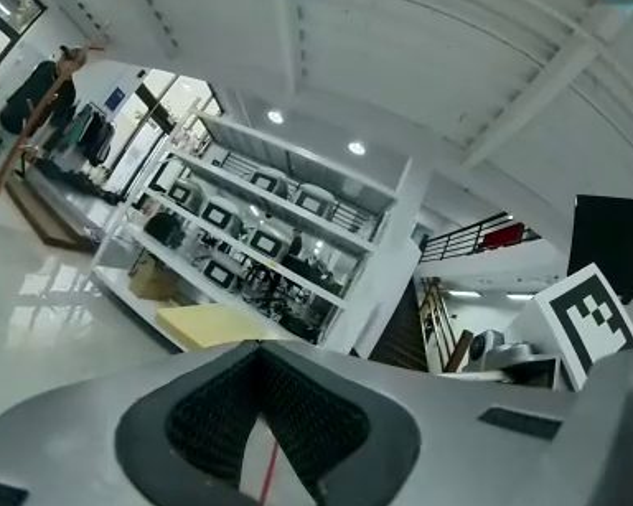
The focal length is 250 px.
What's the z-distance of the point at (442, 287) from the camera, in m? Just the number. 6.33
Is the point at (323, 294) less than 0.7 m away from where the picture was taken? nope
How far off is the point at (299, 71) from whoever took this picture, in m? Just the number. 2.18
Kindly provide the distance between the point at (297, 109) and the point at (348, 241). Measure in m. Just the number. 1.65
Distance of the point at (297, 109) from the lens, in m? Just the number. 2.45
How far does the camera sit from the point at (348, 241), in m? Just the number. 1.81
